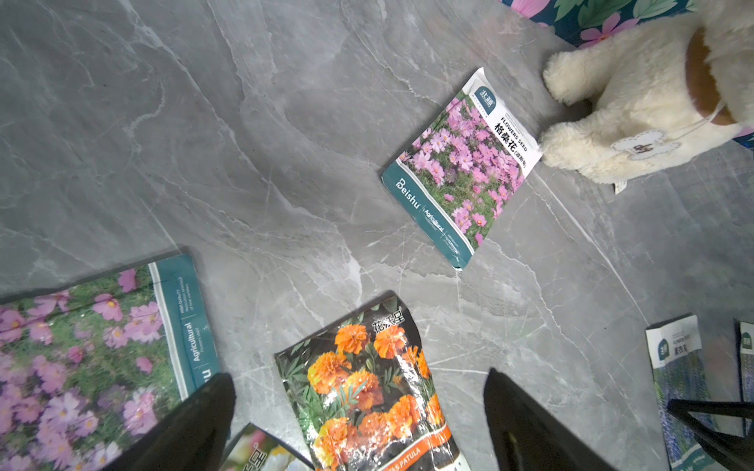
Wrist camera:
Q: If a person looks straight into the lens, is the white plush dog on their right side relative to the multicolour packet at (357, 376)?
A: no
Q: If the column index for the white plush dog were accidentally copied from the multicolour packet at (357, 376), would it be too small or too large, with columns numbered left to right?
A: too small
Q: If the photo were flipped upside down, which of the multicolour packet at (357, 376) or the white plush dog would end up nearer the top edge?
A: the multicolour packet
